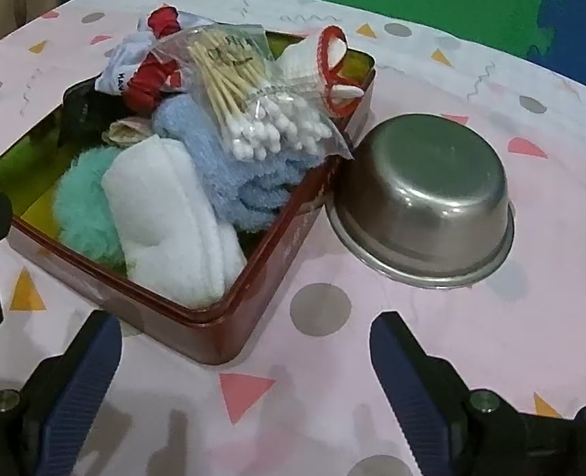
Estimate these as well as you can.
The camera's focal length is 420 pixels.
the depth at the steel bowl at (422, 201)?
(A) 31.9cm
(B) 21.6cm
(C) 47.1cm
(B)
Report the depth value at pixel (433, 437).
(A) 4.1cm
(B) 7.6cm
(B)
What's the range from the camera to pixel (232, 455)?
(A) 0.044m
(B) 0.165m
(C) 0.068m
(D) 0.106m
(B)
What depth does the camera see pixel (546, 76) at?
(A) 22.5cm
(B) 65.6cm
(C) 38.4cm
(C)
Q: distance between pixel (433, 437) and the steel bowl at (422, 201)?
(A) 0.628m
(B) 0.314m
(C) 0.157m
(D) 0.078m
(C)
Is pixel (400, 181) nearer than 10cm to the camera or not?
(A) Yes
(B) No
(B)
